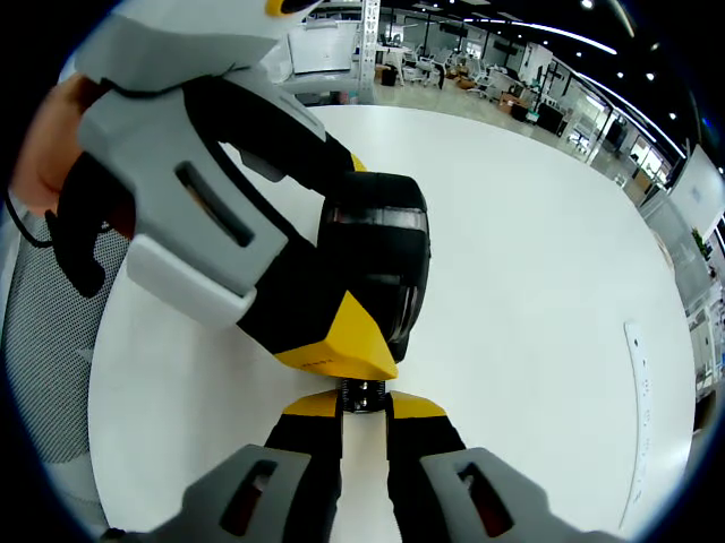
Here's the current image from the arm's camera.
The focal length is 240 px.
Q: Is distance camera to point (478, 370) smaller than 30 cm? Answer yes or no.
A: Yes.
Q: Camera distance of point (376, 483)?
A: Maybe 10.0 cm.
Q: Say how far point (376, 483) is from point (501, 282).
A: Best guess: 17.1 cm.
